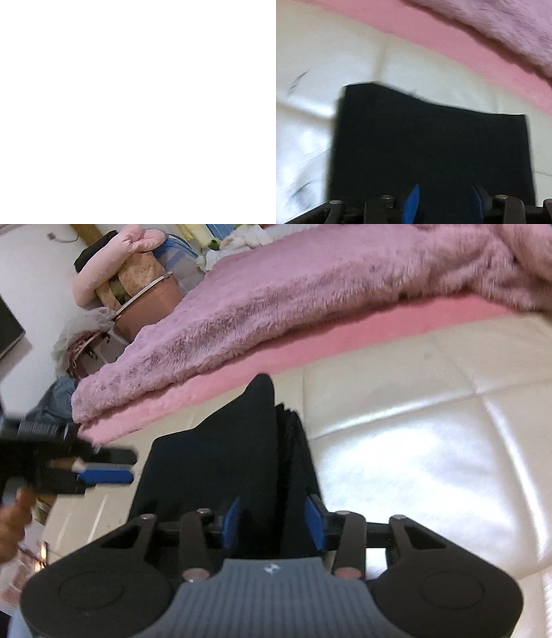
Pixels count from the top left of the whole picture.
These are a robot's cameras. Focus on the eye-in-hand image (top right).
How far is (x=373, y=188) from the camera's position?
21.6 centimetres

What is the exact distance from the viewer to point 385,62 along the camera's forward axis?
30.1cm

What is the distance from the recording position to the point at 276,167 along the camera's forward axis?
0.191 meters

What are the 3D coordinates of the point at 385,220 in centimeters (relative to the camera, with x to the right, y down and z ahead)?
(-1.2, 4.0, 7.9)

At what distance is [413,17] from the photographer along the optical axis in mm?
353

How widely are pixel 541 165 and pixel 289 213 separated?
38.8 cm

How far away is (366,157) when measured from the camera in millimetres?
229

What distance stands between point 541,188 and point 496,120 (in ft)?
0.490

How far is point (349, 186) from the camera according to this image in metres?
0.210

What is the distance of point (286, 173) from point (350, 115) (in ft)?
0.297

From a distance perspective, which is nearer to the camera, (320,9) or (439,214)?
(439,214)

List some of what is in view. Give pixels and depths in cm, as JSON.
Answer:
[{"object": "pink sheet", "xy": [415, 27], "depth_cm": 35.3}, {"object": "black pants", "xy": [430, 148], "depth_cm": 26.4}]

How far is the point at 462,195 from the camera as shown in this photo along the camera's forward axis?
0.809 ft

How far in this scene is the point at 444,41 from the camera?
14.49 inches

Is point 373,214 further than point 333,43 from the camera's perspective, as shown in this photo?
No

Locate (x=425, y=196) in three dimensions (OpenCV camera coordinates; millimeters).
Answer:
(11, 88, 232)

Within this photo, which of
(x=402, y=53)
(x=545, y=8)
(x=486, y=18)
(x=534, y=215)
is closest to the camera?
(x=534, y=215)

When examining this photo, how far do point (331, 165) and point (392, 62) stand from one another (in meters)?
0.158
